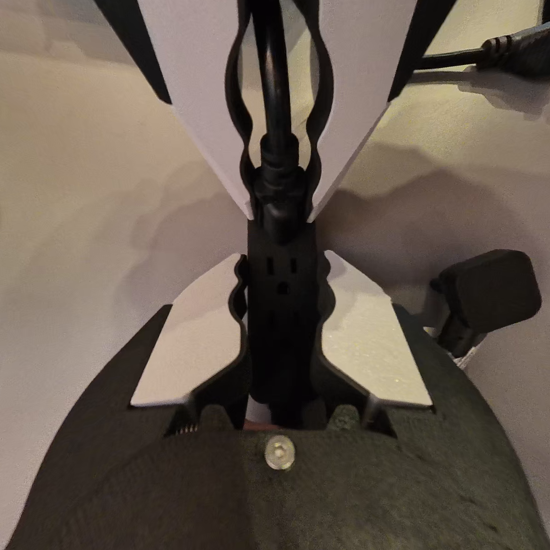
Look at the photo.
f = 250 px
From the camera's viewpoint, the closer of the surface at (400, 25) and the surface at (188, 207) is the surface at (400, 25).
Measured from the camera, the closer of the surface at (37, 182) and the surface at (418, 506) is the surface at (418, 506).
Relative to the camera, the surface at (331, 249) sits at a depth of 163 millimetres.
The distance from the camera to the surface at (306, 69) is 193 millimetres.
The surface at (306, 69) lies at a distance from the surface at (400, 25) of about 157 millimetres.
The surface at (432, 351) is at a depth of 72 millimetres.
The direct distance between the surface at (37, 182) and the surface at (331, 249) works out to 205 millimetres.
